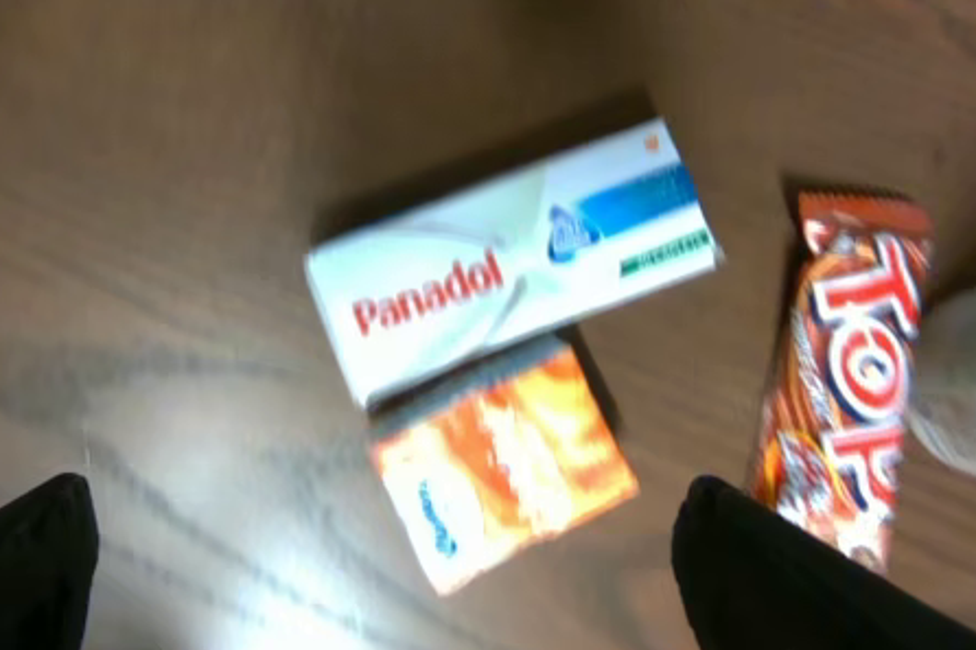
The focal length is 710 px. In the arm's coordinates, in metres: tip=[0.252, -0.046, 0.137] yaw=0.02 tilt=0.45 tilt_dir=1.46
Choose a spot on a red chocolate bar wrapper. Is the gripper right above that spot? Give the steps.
Red chocolate bar wrapper: at (832, 412)
Where the gripper would land: (355, 366)
Error right in the image: about 0.155 m
Error up in the image: about -0.016 m
Image right, in the arm's axes = (cos(yaw), sin(yaw)) = (cos(0.02), sin(0.02)) = (1.000, 0.020)
Image up, in the arm's axes = (-sin(yaw), cos(yaw)) = (-0.020, 1.000)
Move = error right * image right + error up * image up = 0.155 * (1.000, 0.020) + (-0.016) * (-0.020, 1.000) = (0.155, -0.013) m
New position = tip + move = (0.252, -0.046) + (0.155, -0.013) = (0.407, -0.059) m
Length of the move = sqrt(0.155^2 + (-0.013)^2) = 0.156 m
Lined up (within 0.02 m)? 0.156 >= 0.02, so no
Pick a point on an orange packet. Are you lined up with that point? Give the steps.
Orange packet: at (502, 467)
Where the gripper would land: (355, 366)
Error right in the image: about 0.045 m
Error up in the image: about -0.031 m
Image right, in the arm's axes = (cos(yaw), sin(yaw)) = (cos(0.02), sin(0.02)) = (1.000, 0.020)
Image up, in the arm's axes = (-sin(yaw), cos(yaw)) = (-0.020, 1.000)
Move = error right * image right + error up * image up = 0.045 * (1.000, 0.020) + (-0.031) * (-0.020, 1.000) = (0.046, -0.030) m
New position = tip + move = (0.252, -0.046) + (0.046, -0.030) = (0.298, -0.076) m
Length of the move = sqrt(0.046^2 + (-0.030)^2) = 0.055 m
Lined up (within 0.02 m)? 0.055 >= 0.02, so no
